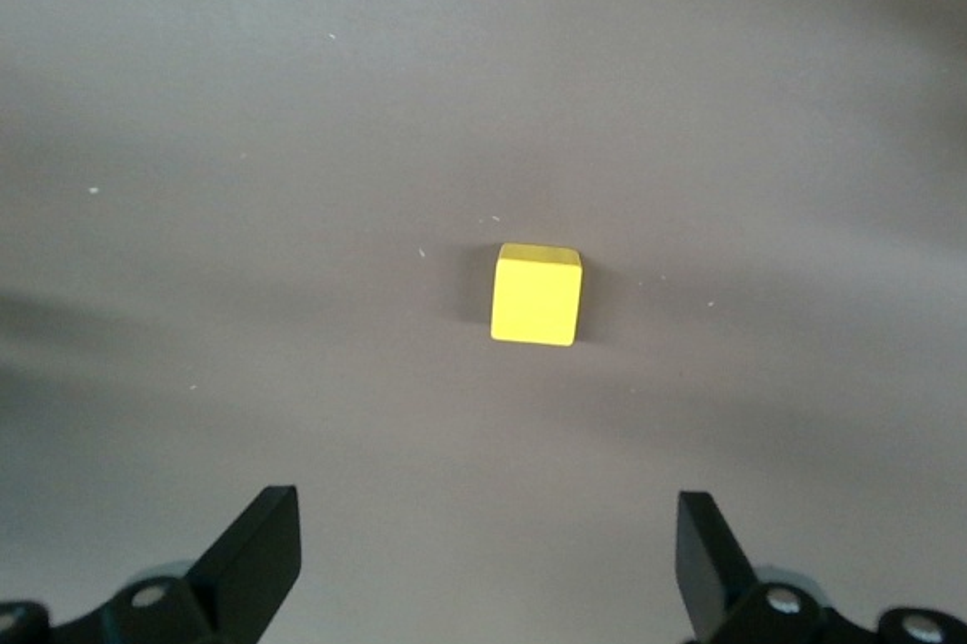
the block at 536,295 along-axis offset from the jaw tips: 21 centimeters
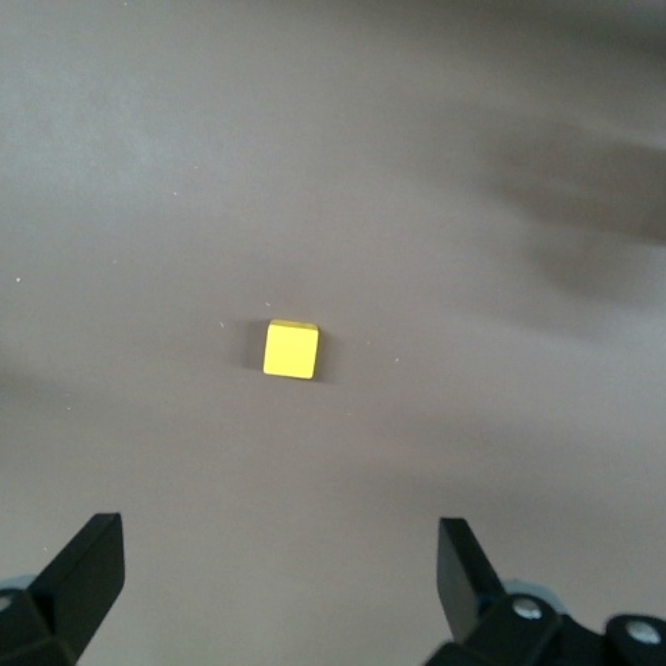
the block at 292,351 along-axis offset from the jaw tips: 37 centimeters
